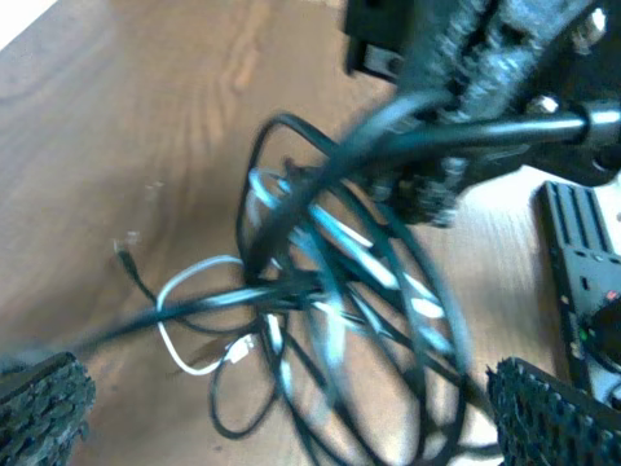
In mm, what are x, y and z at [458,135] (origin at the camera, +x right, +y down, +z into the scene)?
(27, -18, 79)

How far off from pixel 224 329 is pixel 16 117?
38.1 cm

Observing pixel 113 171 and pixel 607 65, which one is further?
pixel 113 171

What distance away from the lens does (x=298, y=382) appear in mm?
351

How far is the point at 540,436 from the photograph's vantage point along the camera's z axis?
0.272 feet

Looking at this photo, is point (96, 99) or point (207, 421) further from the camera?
point (96, 99)

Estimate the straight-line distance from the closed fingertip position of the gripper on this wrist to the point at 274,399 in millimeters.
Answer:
268

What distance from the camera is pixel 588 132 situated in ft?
0.332

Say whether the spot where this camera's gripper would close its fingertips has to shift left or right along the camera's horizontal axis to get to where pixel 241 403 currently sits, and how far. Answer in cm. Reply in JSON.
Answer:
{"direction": "left", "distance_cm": 5.1}

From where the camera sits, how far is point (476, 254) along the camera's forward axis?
0.456 m

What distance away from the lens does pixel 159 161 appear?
47.8 centimetres

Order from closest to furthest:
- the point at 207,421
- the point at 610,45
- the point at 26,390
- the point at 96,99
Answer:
1. the point at 26,390
2. the point at 610,45
3. the point at 207,421
4. the point at 96,99

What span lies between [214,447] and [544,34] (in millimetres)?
330

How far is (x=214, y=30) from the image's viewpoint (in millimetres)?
651

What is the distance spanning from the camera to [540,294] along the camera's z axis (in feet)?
1.431

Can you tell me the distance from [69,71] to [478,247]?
56.7 cm

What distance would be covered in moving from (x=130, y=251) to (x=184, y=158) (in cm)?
13.6

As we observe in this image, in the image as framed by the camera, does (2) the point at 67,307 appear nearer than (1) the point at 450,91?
No

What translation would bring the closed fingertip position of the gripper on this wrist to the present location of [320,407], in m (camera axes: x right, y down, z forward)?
(0.013, 0.108, 0.246)

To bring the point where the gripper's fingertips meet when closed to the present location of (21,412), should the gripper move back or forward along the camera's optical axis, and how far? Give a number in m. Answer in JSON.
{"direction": "back", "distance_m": 0.022}

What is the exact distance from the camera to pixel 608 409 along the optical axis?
73 mm

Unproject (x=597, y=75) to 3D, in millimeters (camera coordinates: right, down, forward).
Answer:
(77, -42, 116)

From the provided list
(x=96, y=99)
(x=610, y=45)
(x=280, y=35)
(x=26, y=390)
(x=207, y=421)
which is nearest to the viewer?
(x=26, y=390)

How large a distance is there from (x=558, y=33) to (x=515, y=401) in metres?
0.074

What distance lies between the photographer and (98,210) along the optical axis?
0.427 m

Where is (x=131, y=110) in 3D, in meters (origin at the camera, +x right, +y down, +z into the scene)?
(-0.228, -0.155, 0.522)

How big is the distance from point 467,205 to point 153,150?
373 mm
